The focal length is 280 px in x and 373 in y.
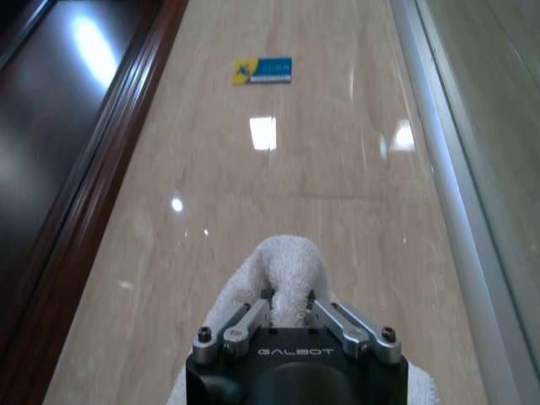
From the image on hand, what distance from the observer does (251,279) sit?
0.211m

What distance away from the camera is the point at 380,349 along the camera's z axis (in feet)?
0.425

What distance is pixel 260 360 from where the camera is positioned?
128 mm

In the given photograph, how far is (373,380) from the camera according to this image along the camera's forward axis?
0.120m

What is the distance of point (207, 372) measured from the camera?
0.123m

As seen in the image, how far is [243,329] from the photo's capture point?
0.454 ft

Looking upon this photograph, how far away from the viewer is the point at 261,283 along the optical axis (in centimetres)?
21.0
